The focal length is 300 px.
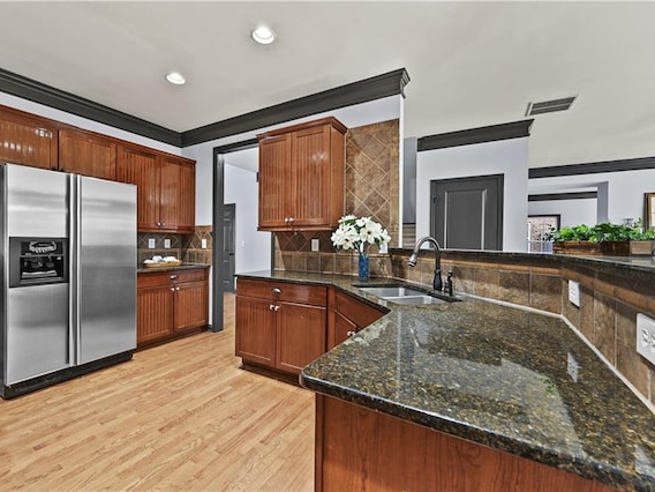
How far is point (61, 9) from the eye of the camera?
1937mm

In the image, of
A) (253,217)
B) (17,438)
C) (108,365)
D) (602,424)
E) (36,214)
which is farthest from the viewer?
(253,217)

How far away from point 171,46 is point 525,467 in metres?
3.06

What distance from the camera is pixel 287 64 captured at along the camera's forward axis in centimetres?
255

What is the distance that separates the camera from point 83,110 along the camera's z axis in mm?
3160

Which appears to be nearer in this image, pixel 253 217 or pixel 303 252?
pixel 303 252

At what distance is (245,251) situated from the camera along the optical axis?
21.9 feet

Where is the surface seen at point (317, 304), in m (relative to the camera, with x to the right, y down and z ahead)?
(-0.08, 0.47, 2.44)

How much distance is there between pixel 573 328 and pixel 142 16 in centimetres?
297

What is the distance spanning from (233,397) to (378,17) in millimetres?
2926

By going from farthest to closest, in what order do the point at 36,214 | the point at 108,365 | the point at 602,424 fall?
the point at 108,365
the point at 36,214
the point at 602,424

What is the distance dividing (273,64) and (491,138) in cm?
282

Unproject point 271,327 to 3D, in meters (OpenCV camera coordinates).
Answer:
(-0.50, 0.72, 2.68)

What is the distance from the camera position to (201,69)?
2635 mm

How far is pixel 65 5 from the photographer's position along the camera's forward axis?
190cm

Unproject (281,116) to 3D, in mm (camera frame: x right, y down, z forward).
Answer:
(-506, -1422, 3323)

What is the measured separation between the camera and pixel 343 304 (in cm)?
222

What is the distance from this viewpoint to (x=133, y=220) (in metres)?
2.97

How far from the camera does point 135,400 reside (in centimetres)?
227

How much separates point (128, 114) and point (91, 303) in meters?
2.25

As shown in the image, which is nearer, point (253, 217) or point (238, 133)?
point (238, 133)

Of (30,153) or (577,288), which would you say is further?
(30,153)

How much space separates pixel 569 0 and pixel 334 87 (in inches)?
67.9
